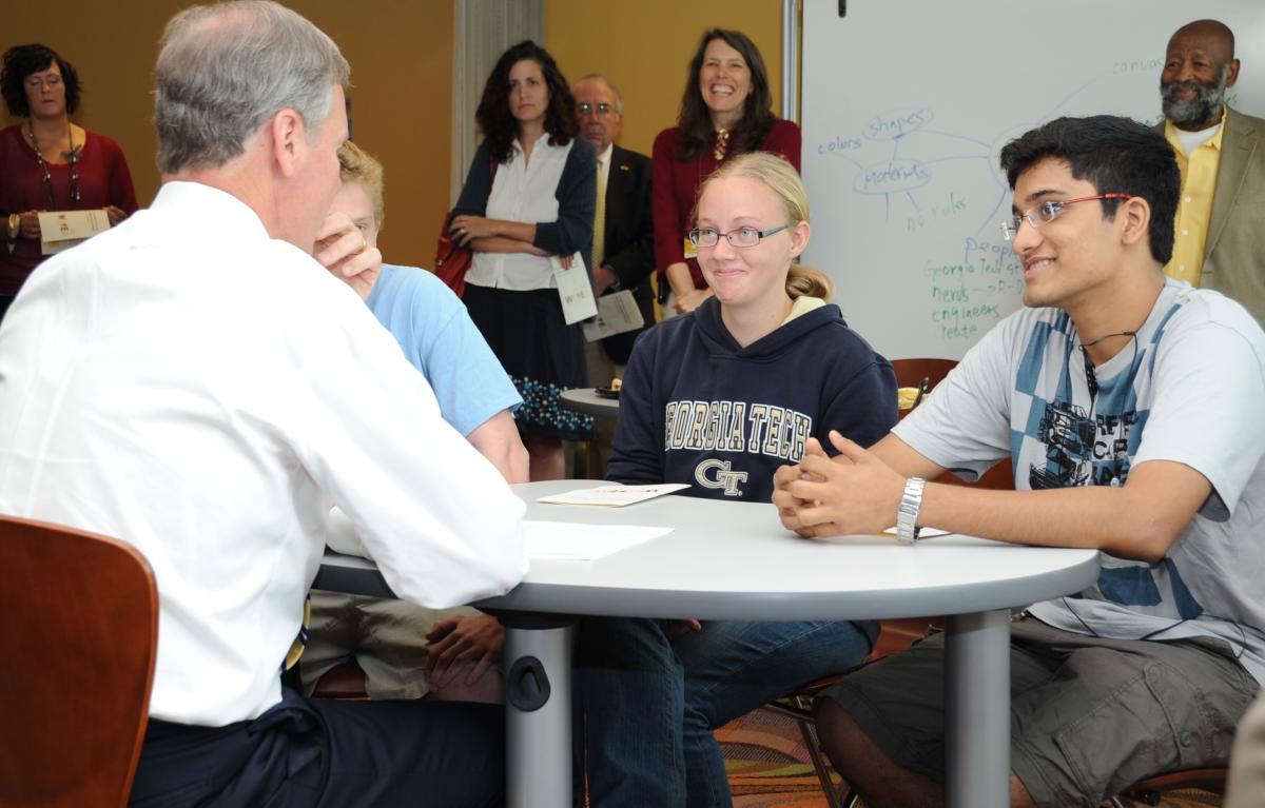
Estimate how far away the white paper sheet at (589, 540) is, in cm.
149.1
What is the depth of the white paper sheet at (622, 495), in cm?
190.0
